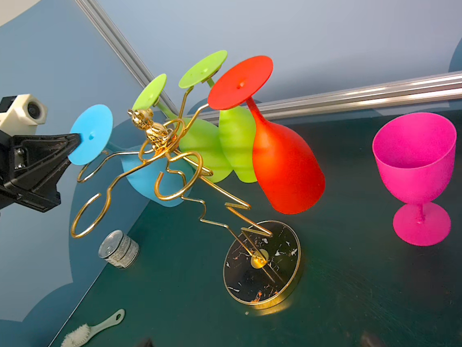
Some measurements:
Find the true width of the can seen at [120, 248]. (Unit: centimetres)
9.2 cm
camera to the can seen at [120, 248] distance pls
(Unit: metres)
0.685 m
